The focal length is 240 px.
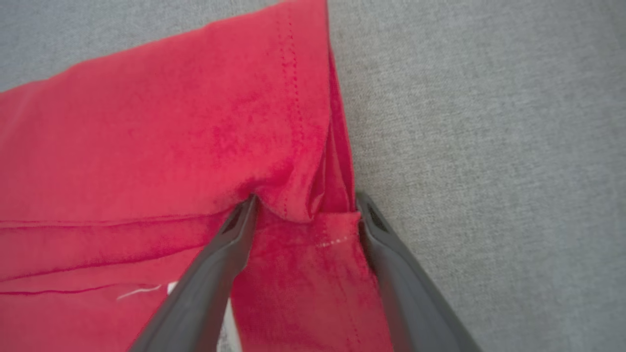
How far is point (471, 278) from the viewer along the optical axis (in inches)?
3.55

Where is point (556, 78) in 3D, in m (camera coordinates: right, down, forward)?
(0.100, -0.047, 0.093)

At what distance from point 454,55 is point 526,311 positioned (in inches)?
4.19

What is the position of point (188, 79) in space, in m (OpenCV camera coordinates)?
(-0.053, -0.049, 0.101)

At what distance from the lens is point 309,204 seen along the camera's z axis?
0.304ft

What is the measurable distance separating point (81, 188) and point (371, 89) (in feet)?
0.46

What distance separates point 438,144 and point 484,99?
2.7 centimetres

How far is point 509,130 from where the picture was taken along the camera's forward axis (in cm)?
9.3

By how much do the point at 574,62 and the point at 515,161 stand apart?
5.1 cm

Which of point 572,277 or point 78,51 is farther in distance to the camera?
point 78,51

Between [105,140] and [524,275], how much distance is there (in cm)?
18.6

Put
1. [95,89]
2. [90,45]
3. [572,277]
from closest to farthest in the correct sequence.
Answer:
[572,277] → [95,89] → [90,45]

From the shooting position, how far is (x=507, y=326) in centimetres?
8.7

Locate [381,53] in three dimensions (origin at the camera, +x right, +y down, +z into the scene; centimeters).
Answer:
(3.0, -6.2, 10.4)

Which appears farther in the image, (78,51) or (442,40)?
(78,51)

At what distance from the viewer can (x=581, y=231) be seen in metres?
0.09

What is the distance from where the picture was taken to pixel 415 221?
94 mm

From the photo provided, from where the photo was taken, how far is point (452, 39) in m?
0.10

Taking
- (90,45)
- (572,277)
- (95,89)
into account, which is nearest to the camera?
(572,277)

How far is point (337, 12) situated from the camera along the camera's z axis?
11.0cm

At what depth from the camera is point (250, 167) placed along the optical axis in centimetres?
9.7

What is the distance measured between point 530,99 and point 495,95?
0.54 inches

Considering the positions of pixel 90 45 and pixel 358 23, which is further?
pixel 90 45
